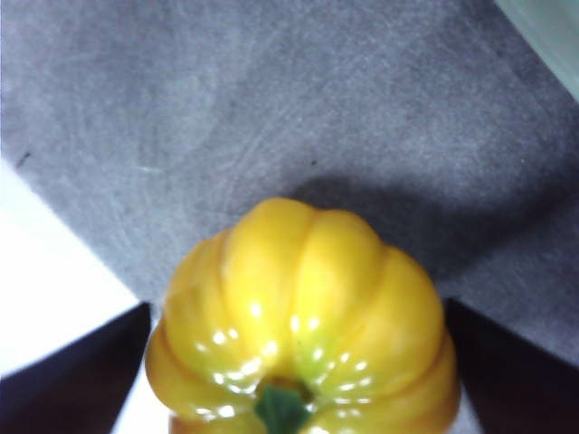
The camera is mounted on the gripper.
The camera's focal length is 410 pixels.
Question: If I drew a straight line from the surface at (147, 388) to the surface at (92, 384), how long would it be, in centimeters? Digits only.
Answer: 8.2

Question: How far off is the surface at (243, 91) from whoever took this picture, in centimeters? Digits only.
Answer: 12.9

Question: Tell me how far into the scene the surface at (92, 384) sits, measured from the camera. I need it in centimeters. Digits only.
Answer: 9.4

